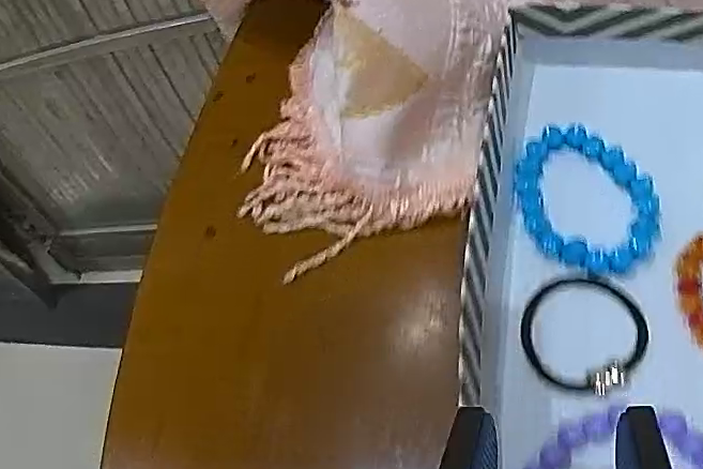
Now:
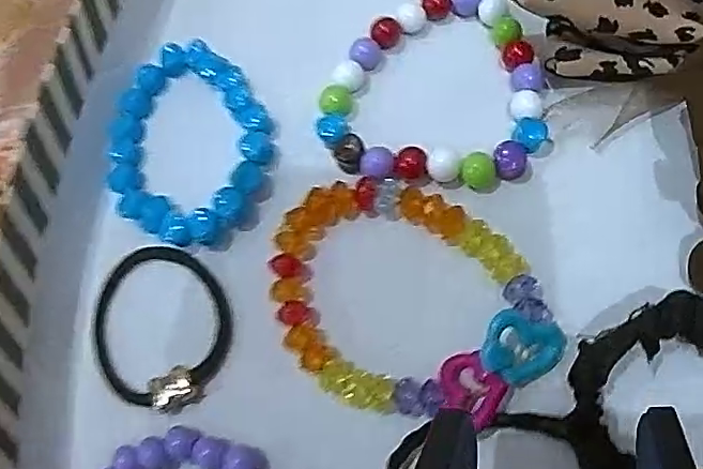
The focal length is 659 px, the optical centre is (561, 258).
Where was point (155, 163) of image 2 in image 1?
[555, 213]
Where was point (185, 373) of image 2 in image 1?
[618, 365]
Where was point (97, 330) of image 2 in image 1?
[524, 337]
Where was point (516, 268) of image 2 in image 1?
out of view
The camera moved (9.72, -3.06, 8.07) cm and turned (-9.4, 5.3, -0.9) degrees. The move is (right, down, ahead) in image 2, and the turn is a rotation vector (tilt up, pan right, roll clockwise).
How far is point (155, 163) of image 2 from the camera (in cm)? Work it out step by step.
Same point in image 1: (555, 213)
Lens distortion: too large to triangulate
Depth by eye ~ 17.0 cm
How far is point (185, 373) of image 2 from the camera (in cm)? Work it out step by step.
Same point in image 1: (618, 365)
Lens distortion: too large to triangulate
Depth by eye ~ 15.1 cm
